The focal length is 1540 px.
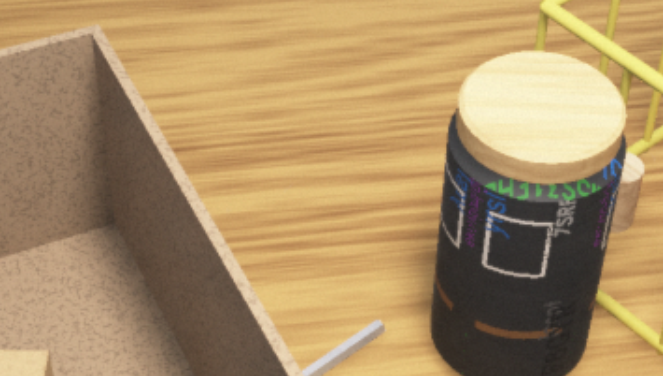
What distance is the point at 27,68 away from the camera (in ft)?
2.205

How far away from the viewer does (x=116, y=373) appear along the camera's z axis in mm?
689

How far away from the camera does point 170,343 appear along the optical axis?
70.2cm

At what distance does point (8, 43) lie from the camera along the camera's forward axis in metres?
0.858

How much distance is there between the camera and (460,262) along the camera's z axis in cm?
64.3

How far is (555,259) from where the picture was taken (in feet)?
2.041
